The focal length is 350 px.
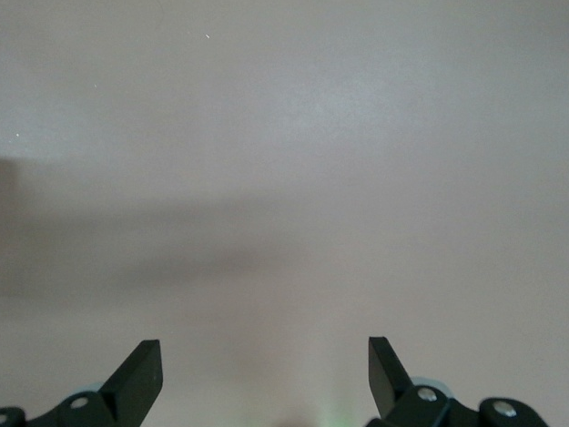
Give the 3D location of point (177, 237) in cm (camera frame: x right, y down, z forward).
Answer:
(-18.6, 4.2, 61.8)

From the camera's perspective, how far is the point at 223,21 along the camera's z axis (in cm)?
55.5

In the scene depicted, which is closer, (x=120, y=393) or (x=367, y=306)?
(x=120, y=393)

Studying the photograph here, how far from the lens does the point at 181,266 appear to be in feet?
2.06

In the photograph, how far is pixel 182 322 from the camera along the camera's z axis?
648 millimetres

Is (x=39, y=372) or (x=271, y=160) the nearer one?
(x=271, y=160)

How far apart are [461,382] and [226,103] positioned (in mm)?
680

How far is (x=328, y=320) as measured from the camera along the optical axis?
648mm

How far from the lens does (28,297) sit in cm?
63.9

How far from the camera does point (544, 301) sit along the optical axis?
0.64 metres

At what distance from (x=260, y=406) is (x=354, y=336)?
0.23 metres

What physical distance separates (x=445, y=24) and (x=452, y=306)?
485 mm

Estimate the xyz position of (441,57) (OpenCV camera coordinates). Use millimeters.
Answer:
(254, -252, 565)

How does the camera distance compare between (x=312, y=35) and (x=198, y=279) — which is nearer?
(x=312, y=35)

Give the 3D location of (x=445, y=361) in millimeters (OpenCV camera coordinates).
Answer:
(309, 285, 665)

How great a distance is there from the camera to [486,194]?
1.988ft

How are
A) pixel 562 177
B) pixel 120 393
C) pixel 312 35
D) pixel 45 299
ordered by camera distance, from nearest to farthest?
1. pixel 120 393
2. pixel 312 35
3. pixel 562 177
4. pixel 45 299

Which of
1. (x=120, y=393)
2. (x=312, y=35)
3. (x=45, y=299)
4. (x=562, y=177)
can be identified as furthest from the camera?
(x=45, y=299)

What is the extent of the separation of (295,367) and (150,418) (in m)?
0.30

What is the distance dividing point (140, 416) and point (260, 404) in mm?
629

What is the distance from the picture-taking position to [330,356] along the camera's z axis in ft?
2.17

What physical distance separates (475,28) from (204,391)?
2.617ft

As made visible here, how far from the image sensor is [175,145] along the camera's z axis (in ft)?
1.93
